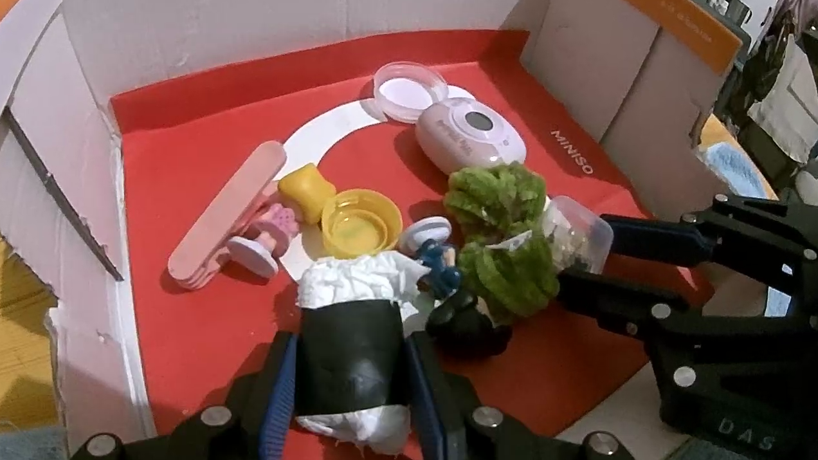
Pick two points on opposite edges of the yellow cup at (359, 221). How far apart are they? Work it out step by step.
True size ≈ 3.1 cm
Edges: (321, 229), (400, 214)
Apparent size = √((400 − 321)² + (229 − 214)²) = 80 px
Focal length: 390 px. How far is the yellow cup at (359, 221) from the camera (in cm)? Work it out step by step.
Depth = focal length × true size / apparent size = 390 × 3.1 / 80 = 15.1 cm
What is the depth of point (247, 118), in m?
0.19
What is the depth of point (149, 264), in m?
0.15
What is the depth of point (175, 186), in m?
0.17
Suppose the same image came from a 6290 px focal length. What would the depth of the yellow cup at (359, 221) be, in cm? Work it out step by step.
Depth = focal length × true size / apparent size = 6290 × 3.1 / 80 = 243.7 cm
